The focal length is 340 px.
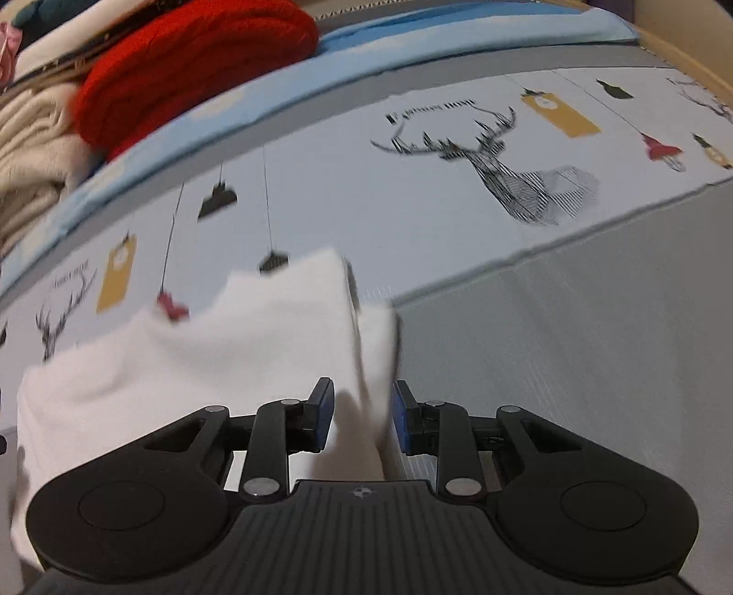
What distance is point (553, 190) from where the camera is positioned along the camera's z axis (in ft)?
0.889

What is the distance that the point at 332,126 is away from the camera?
40.5 cm

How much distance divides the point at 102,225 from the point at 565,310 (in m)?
0.667

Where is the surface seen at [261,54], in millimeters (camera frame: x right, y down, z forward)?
(-204, -515, 530)

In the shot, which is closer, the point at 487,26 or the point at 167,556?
the point at 167,556

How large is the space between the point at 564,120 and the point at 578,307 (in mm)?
270

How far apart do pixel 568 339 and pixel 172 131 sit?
70.4cm

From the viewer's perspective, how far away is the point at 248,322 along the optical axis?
8.31 inches

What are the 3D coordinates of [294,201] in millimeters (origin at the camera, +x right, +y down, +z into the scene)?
(-71, -112, 341)

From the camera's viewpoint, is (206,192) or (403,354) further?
(206,192)

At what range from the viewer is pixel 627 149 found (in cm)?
27.7

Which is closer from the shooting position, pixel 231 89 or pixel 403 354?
pixel 403 354

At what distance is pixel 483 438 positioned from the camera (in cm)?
8.2

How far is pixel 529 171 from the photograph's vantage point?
0.288 meters

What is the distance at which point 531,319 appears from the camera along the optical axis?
21.9 centimetres

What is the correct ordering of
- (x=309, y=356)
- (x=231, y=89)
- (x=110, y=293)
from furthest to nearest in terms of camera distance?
(x=231, y=89)
(x=110, y=293)
(x=309, y=356)

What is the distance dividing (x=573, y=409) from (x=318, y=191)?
304 mm

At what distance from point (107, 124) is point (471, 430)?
85.9 cm

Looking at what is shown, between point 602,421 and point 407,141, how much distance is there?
333 millimetres

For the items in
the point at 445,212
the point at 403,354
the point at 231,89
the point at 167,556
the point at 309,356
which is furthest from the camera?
the point at 231,89

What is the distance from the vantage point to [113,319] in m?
0.329

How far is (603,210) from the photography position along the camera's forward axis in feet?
0.812

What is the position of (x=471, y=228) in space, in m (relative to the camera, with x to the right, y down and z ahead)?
(0.091, -0.067, 0.270)
